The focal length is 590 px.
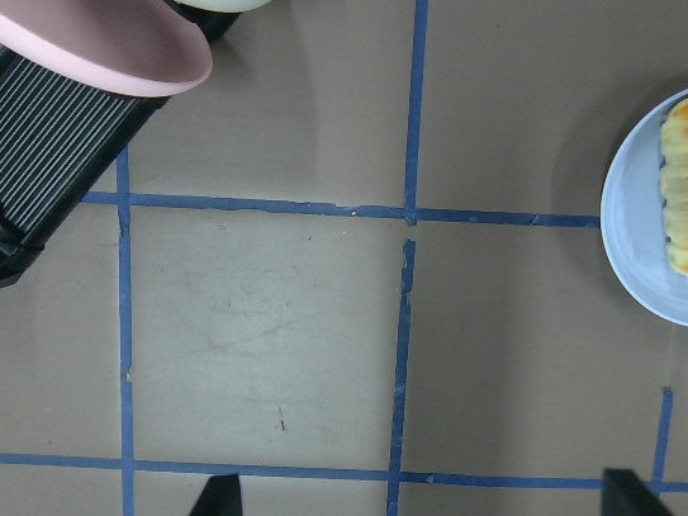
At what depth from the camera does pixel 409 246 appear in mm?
497

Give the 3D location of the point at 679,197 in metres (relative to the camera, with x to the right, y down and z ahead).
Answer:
(0.262, -0.048, 0.449)

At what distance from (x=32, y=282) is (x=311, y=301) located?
237mm

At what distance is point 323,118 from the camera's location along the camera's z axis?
0.48 m

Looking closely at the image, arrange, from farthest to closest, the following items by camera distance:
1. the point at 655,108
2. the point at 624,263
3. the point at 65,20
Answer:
the point at 624,263, the point at 655,108, the point at 65,20

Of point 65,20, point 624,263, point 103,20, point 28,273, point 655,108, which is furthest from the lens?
point 28,273

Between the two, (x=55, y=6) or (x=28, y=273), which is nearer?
(x=55, y=6)

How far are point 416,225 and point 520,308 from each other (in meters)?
0.12

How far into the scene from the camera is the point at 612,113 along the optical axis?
1.558ft

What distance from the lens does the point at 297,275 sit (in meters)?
0.50

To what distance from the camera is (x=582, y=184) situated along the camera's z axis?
1.588 ft

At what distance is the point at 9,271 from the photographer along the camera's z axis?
0.49 metres

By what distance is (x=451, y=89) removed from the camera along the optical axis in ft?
1.57

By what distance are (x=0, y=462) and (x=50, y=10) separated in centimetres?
39.9

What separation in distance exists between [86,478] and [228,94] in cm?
36.4

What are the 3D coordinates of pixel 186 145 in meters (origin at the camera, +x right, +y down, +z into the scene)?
(-0.128, -0.092, 0.491)

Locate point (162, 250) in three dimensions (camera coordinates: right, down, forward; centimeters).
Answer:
(-15.3, -0.6, 50.5)

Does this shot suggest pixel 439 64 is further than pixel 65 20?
Yes

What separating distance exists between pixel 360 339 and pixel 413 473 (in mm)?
135

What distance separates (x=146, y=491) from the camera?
21.15 inches

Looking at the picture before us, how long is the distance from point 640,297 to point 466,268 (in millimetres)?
142

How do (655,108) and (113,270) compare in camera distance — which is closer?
(655,108)

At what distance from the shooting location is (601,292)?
0.50 meters
